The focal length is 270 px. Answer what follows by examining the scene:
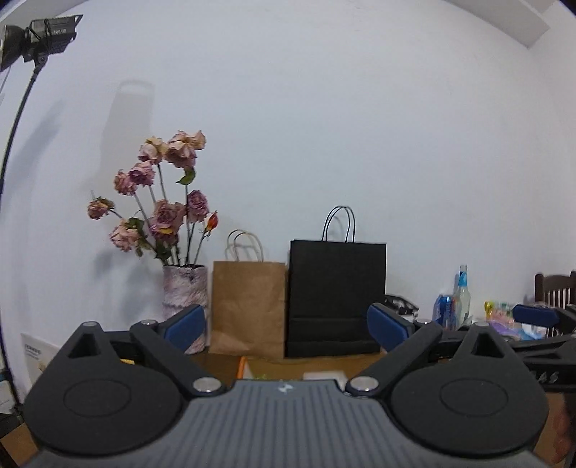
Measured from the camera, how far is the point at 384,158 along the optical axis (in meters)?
0.80

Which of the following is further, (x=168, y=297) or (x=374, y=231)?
(x=374, y=231)

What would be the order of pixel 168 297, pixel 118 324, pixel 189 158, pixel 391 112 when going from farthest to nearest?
1. pixel 391 112
2. pixel 118 324
3. pixel 168 297
4. pixel 189 158

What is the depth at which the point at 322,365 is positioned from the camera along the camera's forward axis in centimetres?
52.2

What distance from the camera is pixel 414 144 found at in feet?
2.66

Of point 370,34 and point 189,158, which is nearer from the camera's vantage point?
point 189,158

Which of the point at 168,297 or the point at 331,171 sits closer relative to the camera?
the point at 168,297

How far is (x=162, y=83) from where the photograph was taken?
0.79m

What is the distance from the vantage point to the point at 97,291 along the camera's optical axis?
0.74m

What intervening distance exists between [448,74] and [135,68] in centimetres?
130.6

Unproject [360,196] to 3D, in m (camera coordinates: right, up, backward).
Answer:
(0.224, 0.136, -0.792)

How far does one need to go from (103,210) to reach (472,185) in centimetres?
121.1

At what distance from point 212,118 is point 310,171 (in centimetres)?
36.6

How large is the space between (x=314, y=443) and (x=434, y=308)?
35.63 inches

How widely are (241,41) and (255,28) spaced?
3.67 inches

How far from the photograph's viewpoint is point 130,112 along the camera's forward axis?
2.545 feet

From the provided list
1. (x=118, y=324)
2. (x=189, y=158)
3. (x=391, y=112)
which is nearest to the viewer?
(x=189, y=158)

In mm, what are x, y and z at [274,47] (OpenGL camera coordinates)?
(-45, 715, -810)

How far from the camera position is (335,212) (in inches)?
30.91

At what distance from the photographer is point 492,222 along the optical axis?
809 millimetres

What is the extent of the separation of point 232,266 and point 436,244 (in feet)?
2.14

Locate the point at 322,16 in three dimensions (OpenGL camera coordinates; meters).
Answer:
(0.150, 0.942, -0.830)

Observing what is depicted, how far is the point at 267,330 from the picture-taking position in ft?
2.23
